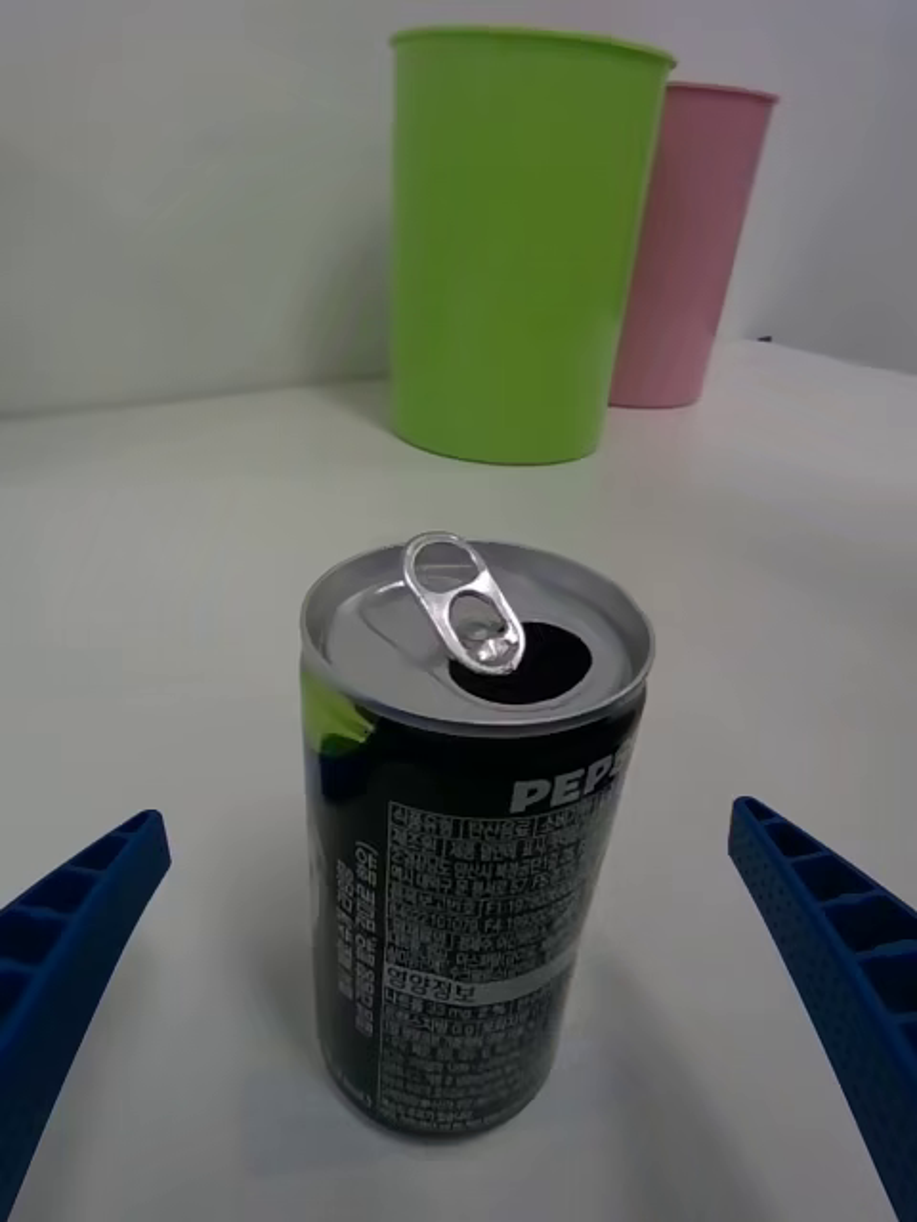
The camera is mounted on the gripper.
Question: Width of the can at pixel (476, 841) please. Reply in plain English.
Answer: For the can at pixel (476, 841), the width is 4.7 centimetres.

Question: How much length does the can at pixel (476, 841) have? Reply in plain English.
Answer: The estimate for the length of the can at pixel (476, 841) is 11.3 centimetres.

